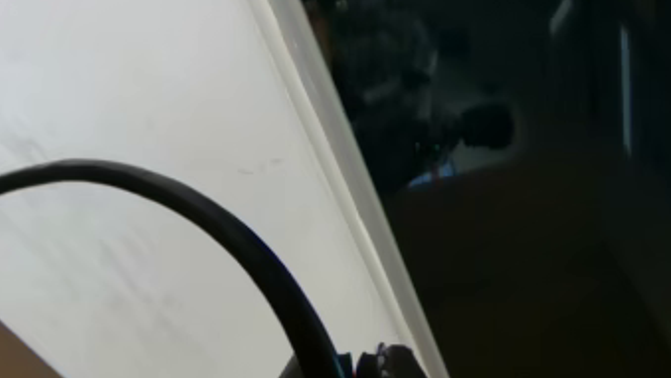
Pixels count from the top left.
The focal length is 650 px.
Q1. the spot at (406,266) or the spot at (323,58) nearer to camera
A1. spot at (323,58)

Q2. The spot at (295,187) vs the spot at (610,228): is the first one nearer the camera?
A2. Yes

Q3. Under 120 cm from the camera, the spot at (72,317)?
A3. Yes

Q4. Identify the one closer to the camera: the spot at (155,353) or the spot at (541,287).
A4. spot at (155,353)

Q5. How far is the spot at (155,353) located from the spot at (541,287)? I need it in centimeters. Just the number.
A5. 46.0

